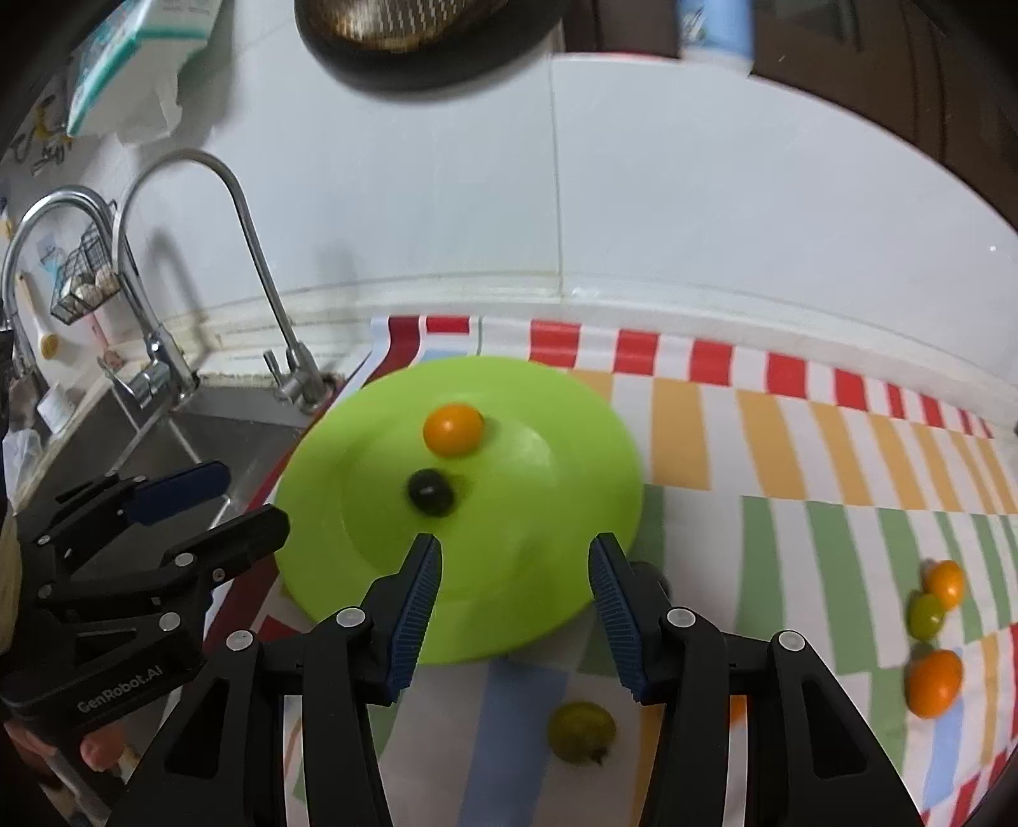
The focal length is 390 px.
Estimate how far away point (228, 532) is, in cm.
10.3
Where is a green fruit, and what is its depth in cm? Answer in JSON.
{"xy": [581, 731], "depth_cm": 11.4}
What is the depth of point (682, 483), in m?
0.22
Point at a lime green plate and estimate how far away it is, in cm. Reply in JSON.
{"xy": [560, 458], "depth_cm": 23.2}
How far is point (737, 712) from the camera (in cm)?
12.3
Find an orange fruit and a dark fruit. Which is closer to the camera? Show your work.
Orange fruit: at (453, 429), depth ~ 23.5 cm
Dark fruit: at (431, 492), depth ~ 21.0 cm
Depths: 21.0 < 23.5
Closer to the camera: dark fruit
